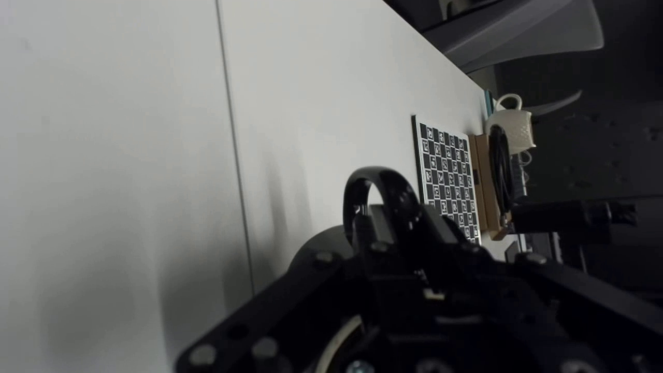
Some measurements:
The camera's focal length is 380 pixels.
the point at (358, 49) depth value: 38 centimetres.
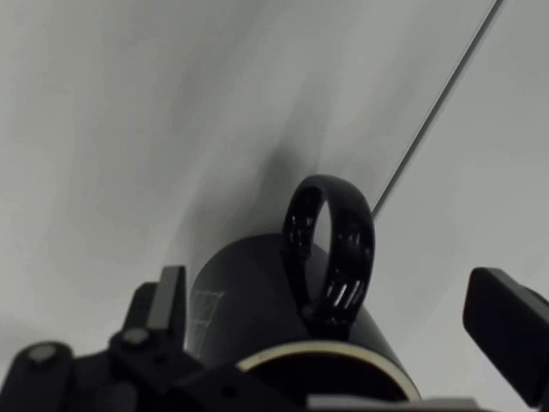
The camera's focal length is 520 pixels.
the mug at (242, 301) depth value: 20 centimetres.
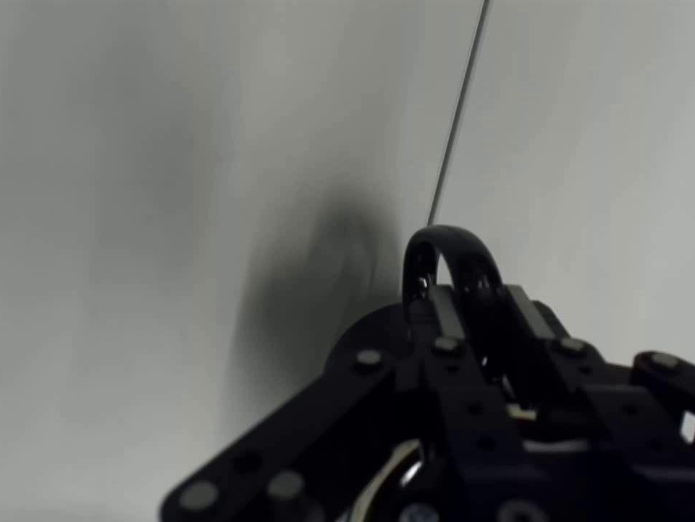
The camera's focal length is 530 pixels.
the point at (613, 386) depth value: 10 centimetres.
